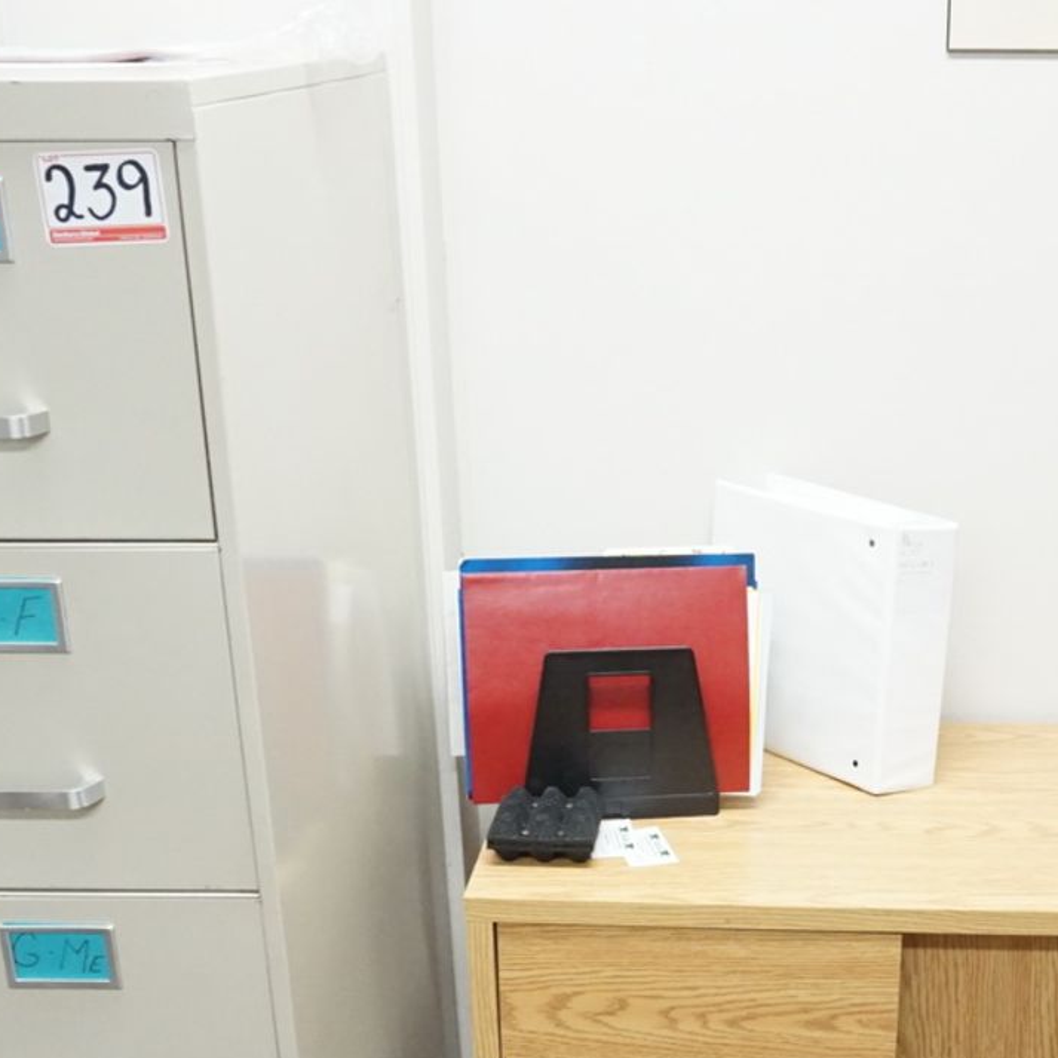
Q: teleop here, will the black desk organizer fit between the pads at 0.25m open? Return a boolean.
A: true
Q: Okay, the beige filing cabinet at column 115, row 680 versus the black desk organizer: which one's closer to the camera?
A: the beige filing cabinet
Q: wondering how long the black desk organizer is
Answer in meters.
A: 0.26m
Q: Please report the distance between the lens and the red file folder. Answer in meters.
A: 2.13m
Q: What would the red file folder measure tip to tip in meters?
A: 0.28m
